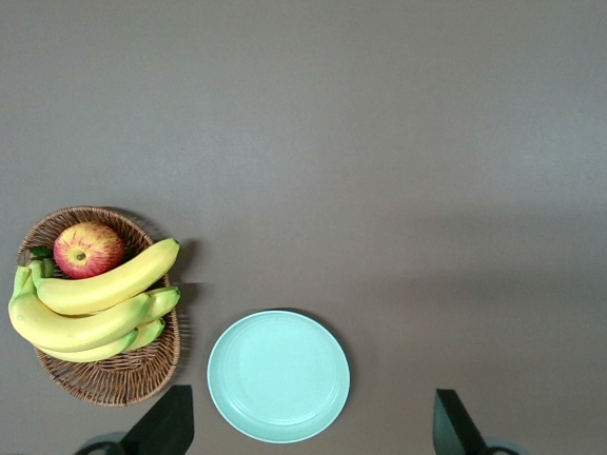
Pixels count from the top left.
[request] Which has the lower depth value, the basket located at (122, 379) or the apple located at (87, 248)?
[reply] That would be the apple.
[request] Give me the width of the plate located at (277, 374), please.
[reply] It's about 19.9 centimetres across.
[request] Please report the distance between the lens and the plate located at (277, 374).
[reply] Around 58.9 centimetres.
